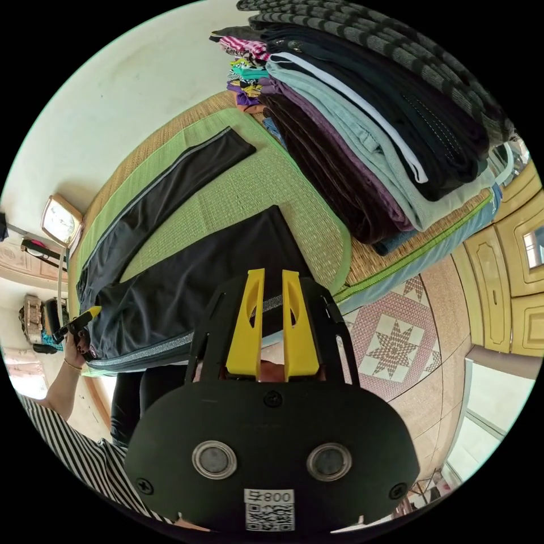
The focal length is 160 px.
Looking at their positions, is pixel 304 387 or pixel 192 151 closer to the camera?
pixel 304 387

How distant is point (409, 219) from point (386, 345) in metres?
0.67

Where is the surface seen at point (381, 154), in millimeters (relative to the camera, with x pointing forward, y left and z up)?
(111, -110, 126)

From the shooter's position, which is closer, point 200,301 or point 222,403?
point 222,403

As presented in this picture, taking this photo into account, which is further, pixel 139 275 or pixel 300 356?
pixel 139 275

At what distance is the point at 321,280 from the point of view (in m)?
0.19

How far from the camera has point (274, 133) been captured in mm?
228

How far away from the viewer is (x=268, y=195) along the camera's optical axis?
22.2 centimetres

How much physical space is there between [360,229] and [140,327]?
36.6 centimetres

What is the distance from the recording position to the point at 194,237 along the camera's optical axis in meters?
0.24

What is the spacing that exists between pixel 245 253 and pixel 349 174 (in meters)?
0.16

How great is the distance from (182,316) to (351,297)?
0.762 ft

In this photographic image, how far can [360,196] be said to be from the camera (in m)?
0.13

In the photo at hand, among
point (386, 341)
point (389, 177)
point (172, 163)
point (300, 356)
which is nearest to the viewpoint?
point (300, 356)

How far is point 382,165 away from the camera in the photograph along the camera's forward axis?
0.11 meters

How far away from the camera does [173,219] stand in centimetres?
25.6

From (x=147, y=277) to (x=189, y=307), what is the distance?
0.397 feet

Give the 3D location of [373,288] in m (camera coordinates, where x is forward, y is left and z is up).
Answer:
(0.184, -0.130, -0.015)

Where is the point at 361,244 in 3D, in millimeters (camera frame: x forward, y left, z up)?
(187, -115, 42)

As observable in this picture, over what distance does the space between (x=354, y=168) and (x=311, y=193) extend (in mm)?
80

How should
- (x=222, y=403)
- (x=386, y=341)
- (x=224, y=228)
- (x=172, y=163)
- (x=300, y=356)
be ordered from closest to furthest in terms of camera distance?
(x=222, y=403) → (x=300, y=356) → (x=224, y=228) → (x=172, y=163) → (x=386, y=341)

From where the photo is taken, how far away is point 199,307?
0.20 metres

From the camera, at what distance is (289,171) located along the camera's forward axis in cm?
22.3
